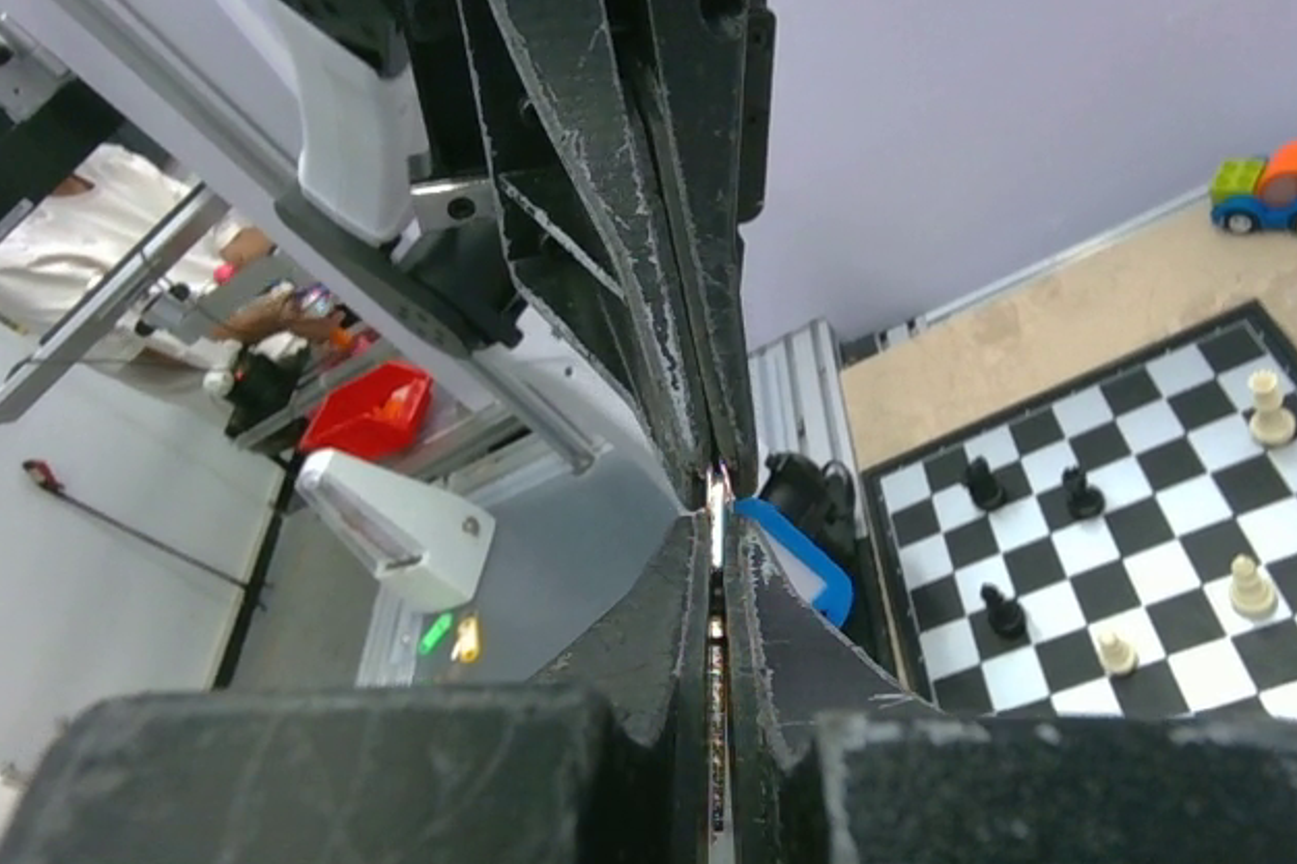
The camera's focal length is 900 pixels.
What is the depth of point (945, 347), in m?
0.803
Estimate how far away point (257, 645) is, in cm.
265.1
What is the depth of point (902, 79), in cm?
73.9
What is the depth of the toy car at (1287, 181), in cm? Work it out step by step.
True span ≈ 6.1 cm
Edge pixels: (1287, 146), (1287, 228)
Apparent span = 228 − 146 = 82 px
Distance = focal length × true span / apparent span = 900 × 6.1 / 82 = 67.0 cm
